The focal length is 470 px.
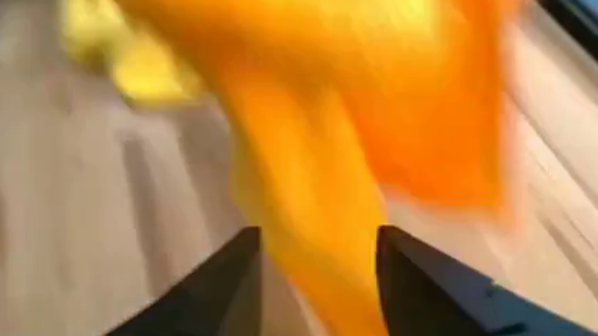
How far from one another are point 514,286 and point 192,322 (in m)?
0.294

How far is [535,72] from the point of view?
1.341 feet

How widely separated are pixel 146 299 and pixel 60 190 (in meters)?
0.113

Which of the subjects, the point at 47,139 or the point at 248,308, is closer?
the point at 248,308

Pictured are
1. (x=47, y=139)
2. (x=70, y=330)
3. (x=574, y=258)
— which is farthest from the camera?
(x=47, y=139)

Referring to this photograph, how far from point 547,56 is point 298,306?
315 mm

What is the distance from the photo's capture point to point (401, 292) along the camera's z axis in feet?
0.295

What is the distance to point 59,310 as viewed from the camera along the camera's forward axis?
0.293 meters

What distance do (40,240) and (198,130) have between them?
5.51 inches

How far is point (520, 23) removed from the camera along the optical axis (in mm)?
443

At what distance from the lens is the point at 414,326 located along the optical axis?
84 mm

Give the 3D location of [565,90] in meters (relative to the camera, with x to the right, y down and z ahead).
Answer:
(0.224, -0.065, 0.398)

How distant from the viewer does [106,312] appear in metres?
0.293

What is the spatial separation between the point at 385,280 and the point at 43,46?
1.436 ft

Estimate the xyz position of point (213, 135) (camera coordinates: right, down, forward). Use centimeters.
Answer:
(-6.8, -2.6, 37.1)

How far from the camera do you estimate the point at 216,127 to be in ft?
1.228

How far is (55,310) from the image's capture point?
11.52 inches

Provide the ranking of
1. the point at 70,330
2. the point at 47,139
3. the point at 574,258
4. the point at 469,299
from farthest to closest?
the point at 47,139, the point at 574,258, the point at 70,330, the point at 469,299

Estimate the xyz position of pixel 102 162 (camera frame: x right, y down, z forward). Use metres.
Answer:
(-0.153, -0.004, 0.355)

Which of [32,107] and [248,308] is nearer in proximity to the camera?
[248,308]

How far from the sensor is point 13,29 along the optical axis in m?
0.437

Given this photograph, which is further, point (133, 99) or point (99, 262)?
point (133, 99)

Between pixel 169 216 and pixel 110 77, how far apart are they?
15.4 centimetres
